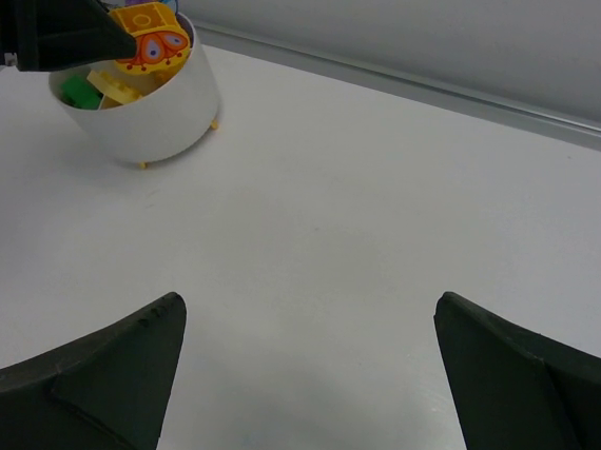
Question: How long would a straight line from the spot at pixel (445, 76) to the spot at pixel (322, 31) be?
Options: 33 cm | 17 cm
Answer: 17 cm

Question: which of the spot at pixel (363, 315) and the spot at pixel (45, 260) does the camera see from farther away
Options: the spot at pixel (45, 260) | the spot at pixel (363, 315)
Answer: the spot at pixel (45, 260)

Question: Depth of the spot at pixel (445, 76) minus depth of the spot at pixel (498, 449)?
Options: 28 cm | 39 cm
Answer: 39 cm

